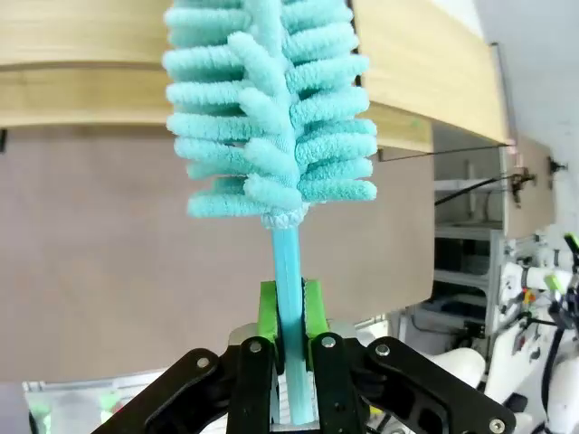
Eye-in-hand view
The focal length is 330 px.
Prompt: is the shelf board seen at (81,36) closer than 80 mm to the camera
Answer yes or no.
Response: no

Prompt: From where the camera is, is the spot at (436,312) the more distant one compared to the spot at (296,325)? Answer yes or no.
Response: yes

Prompt: In terms of depth, which comes first from the camera: the spot at (84,40) or the spot at (178,67)? Reply in plain English.
Response: That's the spot at (178,67).

